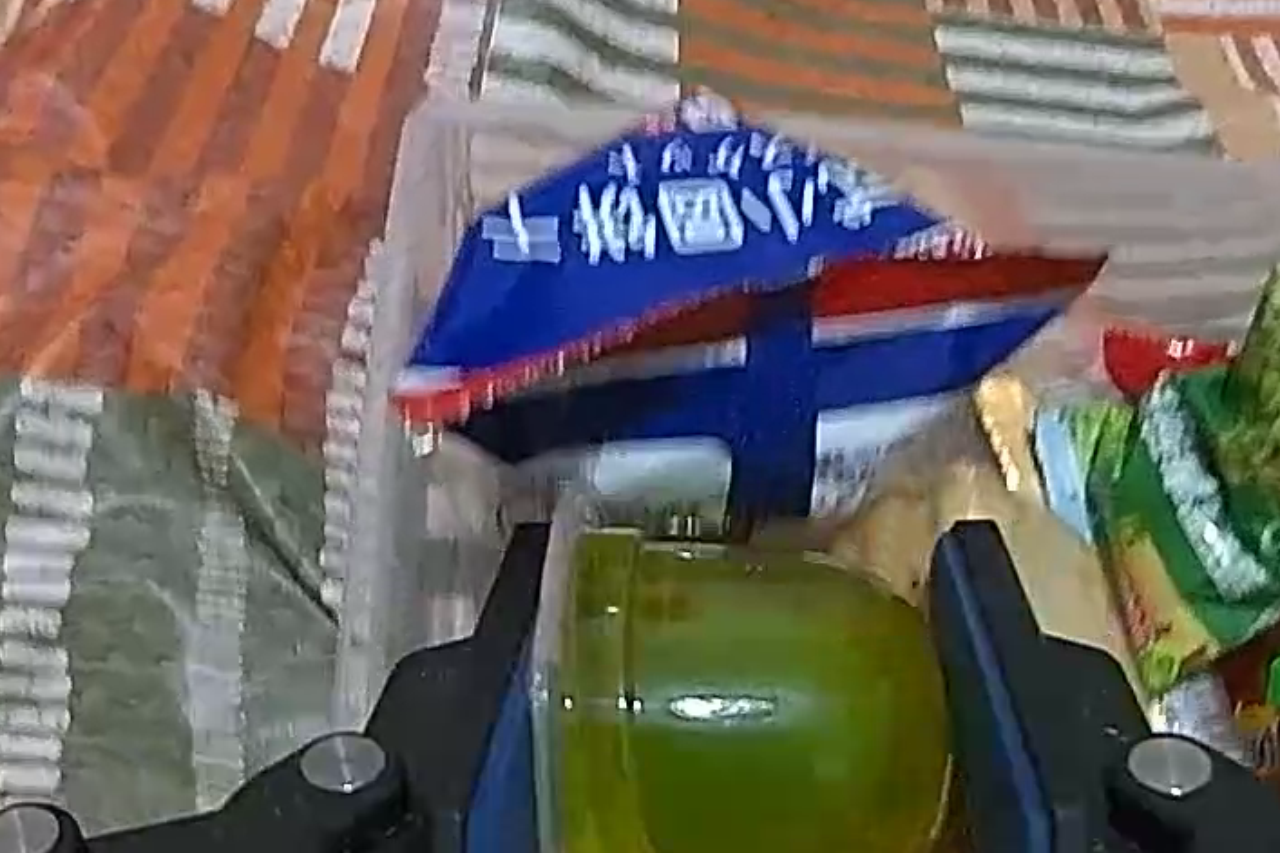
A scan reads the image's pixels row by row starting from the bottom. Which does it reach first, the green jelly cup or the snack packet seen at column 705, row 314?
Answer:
the green jelly cup
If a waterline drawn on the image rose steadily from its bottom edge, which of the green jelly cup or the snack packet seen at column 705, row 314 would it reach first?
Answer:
the green jelly cup
